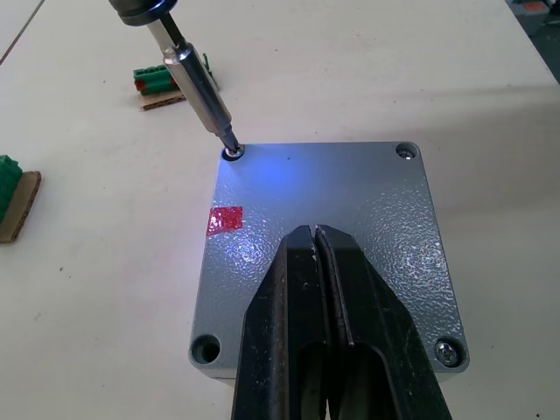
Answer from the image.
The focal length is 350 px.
pixel (318, 132) camera distance:
206 mm
far object pixel (380, 242) vs pixel (305, 291):
pixel (380, 242)
farther of pixel (45, 227) and pixel (262, 171):
pixel (45, 227)
depth to pixel (219, 64):
250 mm
depth reading for pixel (164, 101):
223 mm
distance between pixel (262, 171) and pixel (305, 291):
62 mm
